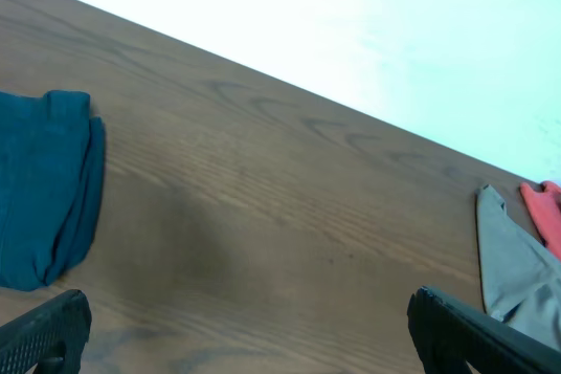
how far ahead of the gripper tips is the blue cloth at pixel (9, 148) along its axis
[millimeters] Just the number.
301
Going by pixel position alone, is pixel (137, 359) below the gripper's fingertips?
yes
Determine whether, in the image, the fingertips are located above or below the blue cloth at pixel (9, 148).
below
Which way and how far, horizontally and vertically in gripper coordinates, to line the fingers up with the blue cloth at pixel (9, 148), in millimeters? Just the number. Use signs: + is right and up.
-282, -61
